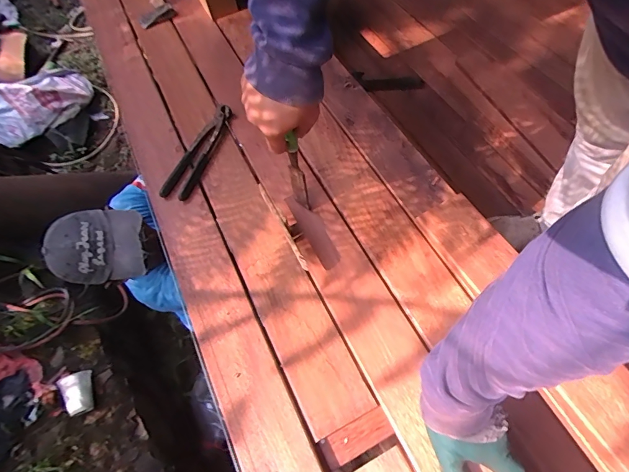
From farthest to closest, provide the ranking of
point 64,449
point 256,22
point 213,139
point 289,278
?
point 64,449
point 213,139
point 289,278
point 256,22

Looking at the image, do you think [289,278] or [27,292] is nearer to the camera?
[289,278]

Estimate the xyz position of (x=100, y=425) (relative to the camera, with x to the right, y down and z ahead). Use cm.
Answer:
(-57.5, 51.5, 109.8)

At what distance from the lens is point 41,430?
3.570 ft

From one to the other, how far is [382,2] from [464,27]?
348 mm

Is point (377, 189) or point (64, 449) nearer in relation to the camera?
point (377, 189)

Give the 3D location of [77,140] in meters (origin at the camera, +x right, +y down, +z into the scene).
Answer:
(-1.145, -0.469, 1.983)

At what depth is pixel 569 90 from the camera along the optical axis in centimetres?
122.4

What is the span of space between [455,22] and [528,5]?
29.8cm

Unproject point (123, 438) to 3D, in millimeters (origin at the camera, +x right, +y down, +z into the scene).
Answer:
(-510, 546, 1088)

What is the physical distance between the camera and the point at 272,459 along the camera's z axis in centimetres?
46.5

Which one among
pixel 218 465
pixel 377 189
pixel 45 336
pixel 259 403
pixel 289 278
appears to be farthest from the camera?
pixel 218 465

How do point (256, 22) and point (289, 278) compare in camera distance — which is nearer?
point (256, 22)

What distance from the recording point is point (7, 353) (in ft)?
3.81

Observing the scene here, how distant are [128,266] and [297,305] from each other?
1.552 feet

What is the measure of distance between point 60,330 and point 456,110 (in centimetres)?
135.9

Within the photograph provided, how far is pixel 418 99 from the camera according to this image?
1263 millimetres

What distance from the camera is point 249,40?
888 mm

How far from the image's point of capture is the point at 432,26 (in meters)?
1.43

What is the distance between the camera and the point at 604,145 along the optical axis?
63.0 cm

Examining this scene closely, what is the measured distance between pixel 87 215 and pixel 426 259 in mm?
713

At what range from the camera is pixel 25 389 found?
1.13 meters

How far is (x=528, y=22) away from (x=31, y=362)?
6.456 feet
